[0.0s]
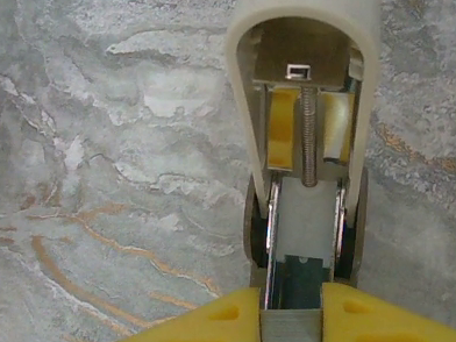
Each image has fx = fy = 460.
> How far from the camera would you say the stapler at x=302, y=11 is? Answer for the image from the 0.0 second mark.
56 mm
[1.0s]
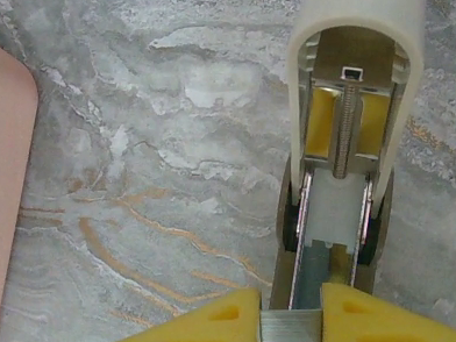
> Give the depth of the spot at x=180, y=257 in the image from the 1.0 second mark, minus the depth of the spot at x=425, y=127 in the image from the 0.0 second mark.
25 mm
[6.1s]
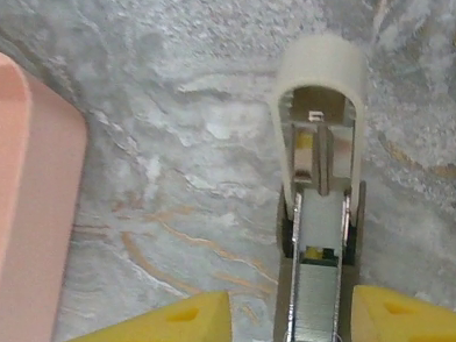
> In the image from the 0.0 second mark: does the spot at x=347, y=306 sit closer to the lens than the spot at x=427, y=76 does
Yes
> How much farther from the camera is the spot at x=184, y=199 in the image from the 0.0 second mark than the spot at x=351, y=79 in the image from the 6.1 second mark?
37 mm
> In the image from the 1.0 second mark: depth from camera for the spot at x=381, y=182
103 mm
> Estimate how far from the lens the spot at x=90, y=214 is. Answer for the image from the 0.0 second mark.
140 mm
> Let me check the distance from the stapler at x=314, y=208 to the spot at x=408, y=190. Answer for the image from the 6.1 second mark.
40 mm
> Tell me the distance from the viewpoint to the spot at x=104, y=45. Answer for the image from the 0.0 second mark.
142 mm
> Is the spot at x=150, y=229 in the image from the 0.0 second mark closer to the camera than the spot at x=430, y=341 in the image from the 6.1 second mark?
No
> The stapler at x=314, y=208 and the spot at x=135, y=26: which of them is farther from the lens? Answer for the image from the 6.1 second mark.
The spot at x=135, y=26
